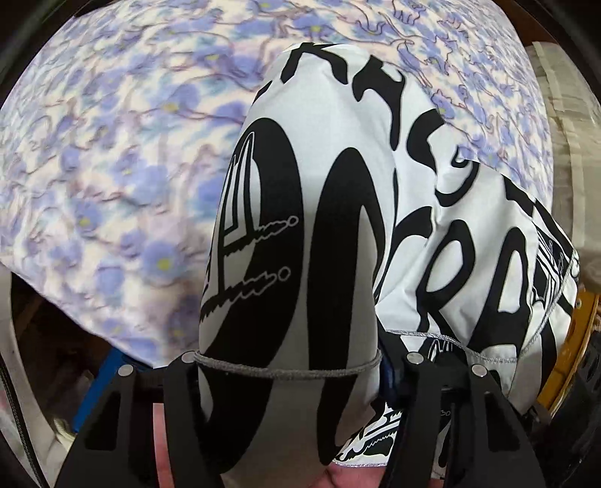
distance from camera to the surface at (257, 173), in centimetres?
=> about 8.1 cm
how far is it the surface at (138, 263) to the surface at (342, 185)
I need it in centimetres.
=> about 22.1 cm
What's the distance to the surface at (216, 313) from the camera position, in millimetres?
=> about 69 mm
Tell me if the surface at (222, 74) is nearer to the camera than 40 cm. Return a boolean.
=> true
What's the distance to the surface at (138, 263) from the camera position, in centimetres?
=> about 19.9 cm
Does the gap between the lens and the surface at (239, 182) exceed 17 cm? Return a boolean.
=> false
